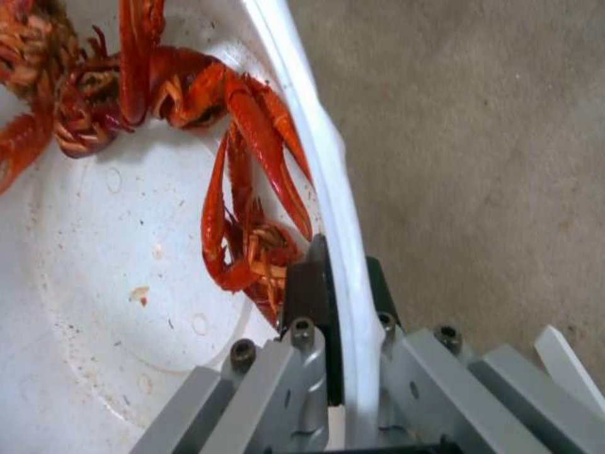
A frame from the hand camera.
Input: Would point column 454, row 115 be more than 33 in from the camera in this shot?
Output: No
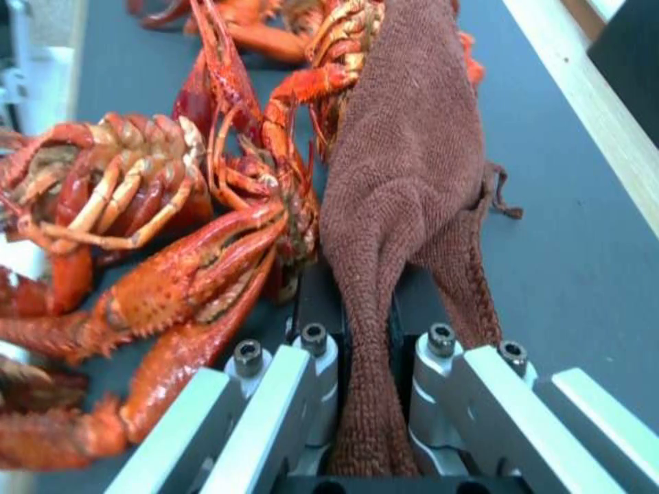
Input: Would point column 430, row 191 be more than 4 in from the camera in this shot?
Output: Yes
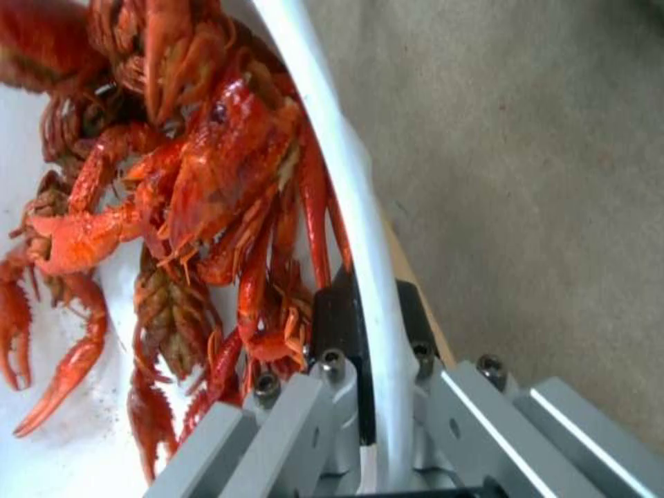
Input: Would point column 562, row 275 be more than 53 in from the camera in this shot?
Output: No
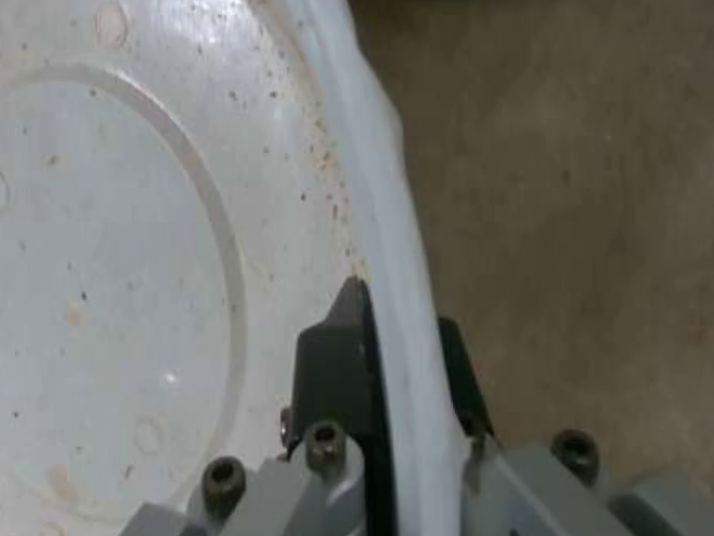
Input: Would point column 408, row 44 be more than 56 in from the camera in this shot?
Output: No
